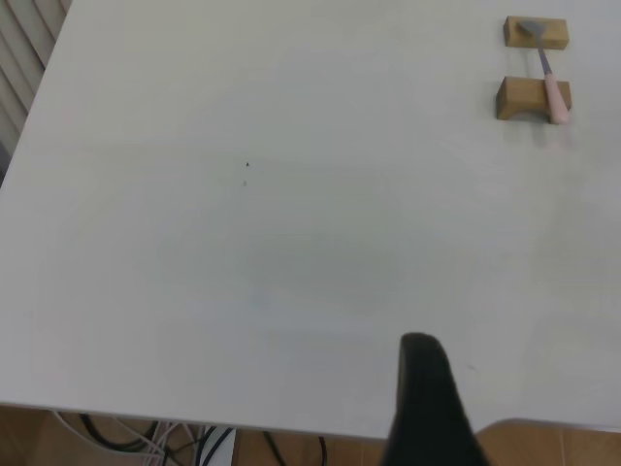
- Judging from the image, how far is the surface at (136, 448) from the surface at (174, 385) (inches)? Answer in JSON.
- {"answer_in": 39.2}
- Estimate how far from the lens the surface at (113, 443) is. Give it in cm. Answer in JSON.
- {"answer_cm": 135.0}
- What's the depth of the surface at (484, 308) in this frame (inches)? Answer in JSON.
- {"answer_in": 19.4}
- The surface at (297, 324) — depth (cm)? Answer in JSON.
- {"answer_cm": 48.5}
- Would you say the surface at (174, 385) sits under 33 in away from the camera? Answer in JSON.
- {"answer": true}
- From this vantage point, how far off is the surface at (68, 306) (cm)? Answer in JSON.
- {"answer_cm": 49.1}
